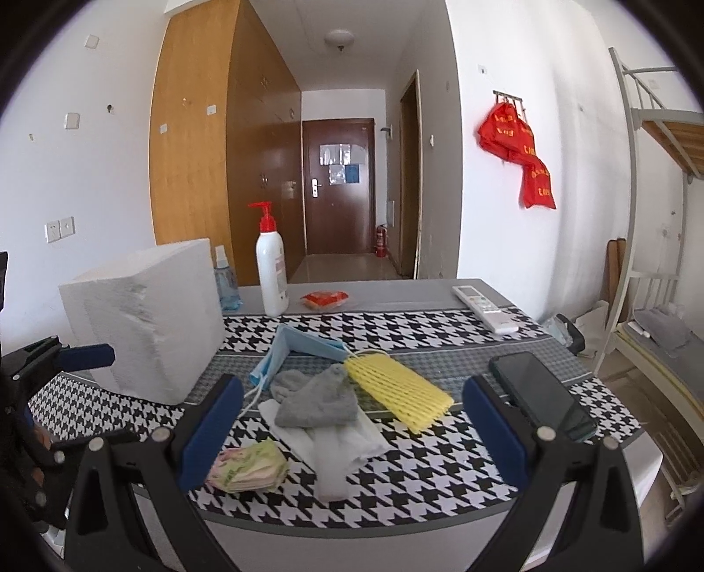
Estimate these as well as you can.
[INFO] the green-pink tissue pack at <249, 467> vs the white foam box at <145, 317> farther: The white foam box
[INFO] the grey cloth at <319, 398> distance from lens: 246 millimeters
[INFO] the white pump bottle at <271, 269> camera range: 433 millimeters
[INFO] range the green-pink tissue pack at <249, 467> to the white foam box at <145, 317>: 170 millimeters
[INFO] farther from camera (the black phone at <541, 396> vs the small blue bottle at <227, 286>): The small blue bottle
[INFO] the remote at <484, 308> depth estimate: 431 millimeters
